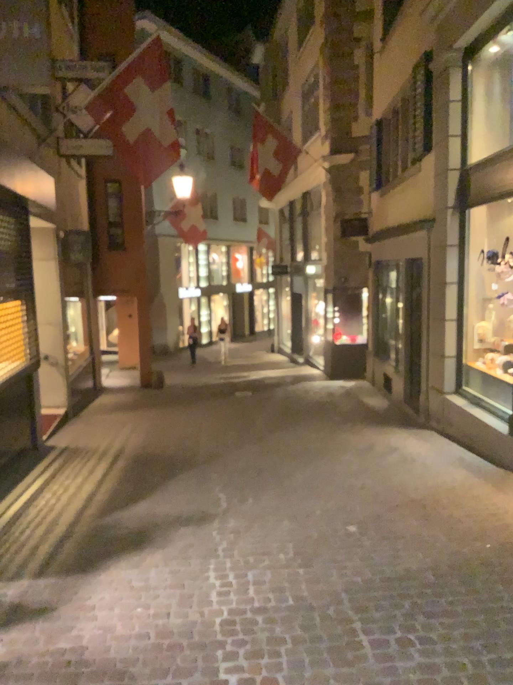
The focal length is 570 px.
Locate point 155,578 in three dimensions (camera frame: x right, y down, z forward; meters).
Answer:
(-0.61, 1.47, 3.49)

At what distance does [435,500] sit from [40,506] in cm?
327

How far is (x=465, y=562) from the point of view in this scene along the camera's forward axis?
3615 millimetres

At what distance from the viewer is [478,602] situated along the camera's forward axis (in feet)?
10.3

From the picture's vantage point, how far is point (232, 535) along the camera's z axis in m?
4.15

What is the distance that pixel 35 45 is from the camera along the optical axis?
4.08m

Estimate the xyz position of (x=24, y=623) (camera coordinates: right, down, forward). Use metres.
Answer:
(-1.21, 1.51, 3.01)

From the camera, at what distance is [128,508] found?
471 cm

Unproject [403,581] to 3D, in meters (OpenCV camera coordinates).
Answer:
(0.87, 1.45, 3.39)

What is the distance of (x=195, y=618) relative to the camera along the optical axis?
3035 millimetres

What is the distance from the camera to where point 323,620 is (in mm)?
2996

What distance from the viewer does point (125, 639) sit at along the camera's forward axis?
2.84 m

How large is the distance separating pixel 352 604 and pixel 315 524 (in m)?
1.17

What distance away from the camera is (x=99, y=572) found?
11.7 ft
